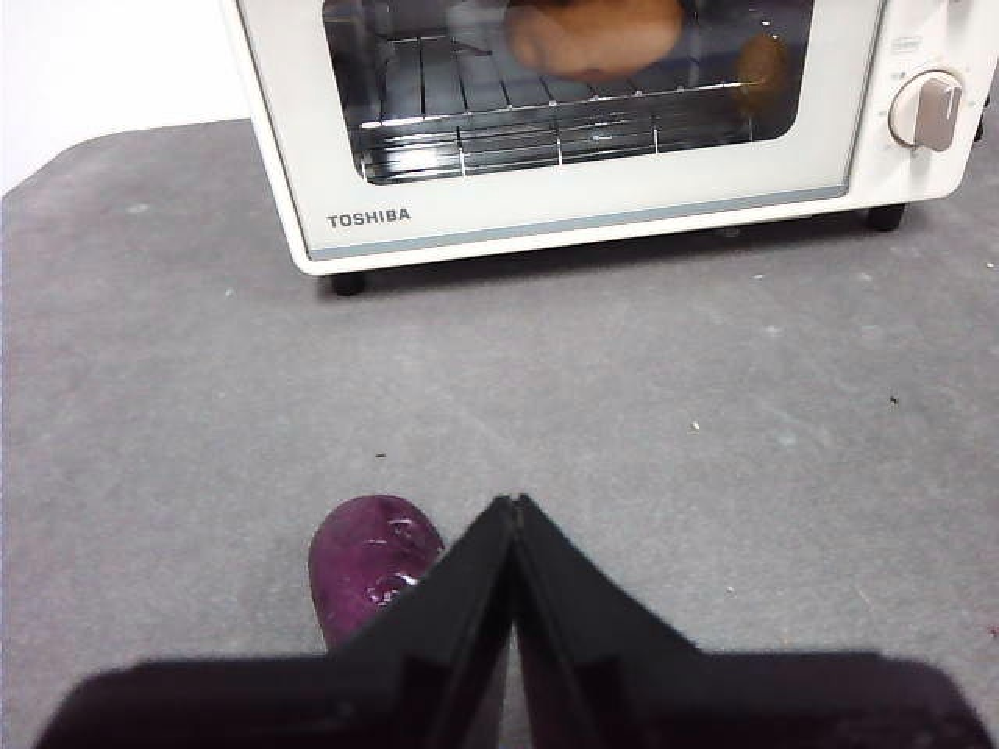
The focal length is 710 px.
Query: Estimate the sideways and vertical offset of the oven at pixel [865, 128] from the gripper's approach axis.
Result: right by 6.9 in, then up by 2.4 in
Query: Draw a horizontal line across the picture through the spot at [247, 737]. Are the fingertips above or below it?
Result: above
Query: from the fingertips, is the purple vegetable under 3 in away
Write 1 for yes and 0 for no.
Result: 0
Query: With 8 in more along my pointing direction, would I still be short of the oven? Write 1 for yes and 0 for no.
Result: 1
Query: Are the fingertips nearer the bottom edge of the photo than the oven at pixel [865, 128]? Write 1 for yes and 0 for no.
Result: 1
